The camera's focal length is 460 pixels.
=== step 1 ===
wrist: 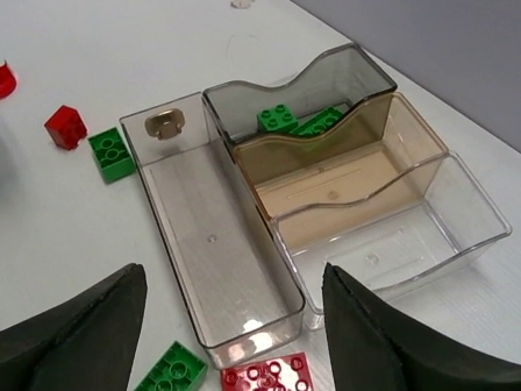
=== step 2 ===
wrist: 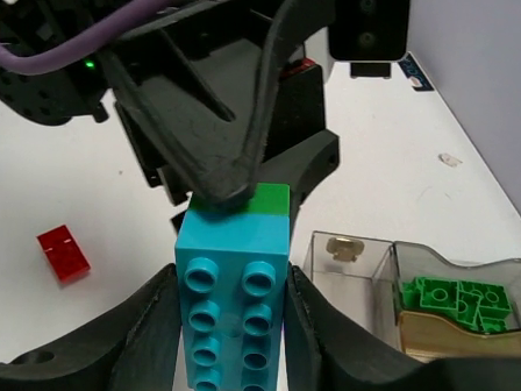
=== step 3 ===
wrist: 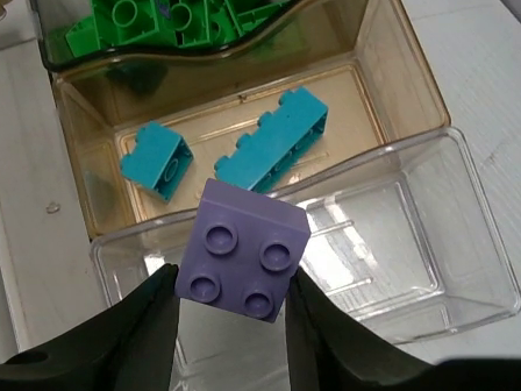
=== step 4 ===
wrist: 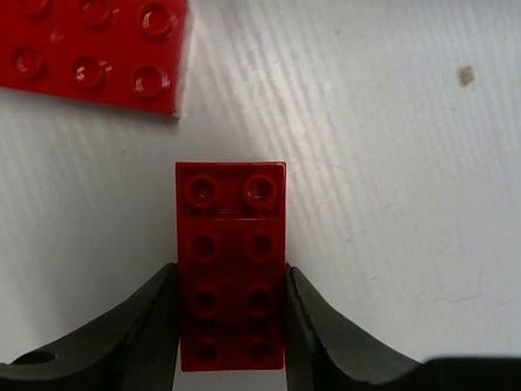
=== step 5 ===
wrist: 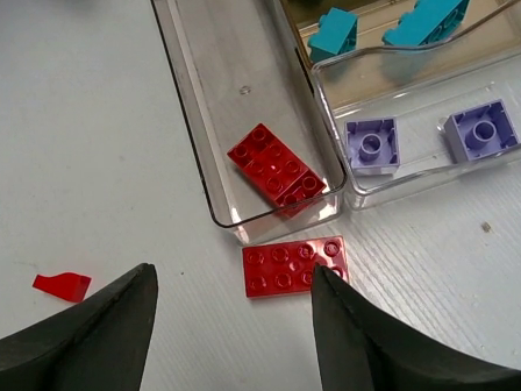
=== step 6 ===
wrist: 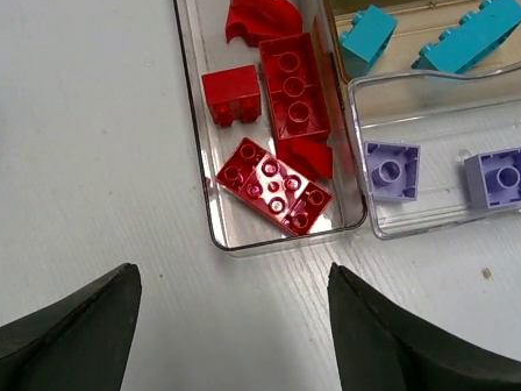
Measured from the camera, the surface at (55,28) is 31.4 centimetres away.
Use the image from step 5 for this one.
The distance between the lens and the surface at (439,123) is 31.0 centimetres.
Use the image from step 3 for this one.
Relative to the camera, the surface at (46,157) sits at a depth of 26.7 centimetres.
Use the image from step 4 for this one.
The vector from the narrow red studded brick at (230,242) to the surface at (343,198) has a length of 4.3 centimetres.
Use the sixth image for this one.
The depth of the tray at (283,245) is 27.0 centimetres.
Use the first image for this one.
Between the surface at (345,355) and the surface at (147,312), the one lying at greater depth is the surface at (147,312).
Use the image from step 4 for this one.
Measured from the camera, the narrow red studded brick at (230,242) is 13.2 centimetres away.
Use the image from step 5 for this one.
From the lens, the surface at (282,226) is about 28.1 centimetres away.
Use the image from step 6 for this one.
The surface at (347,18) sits 30.8 centimetres from the camera.
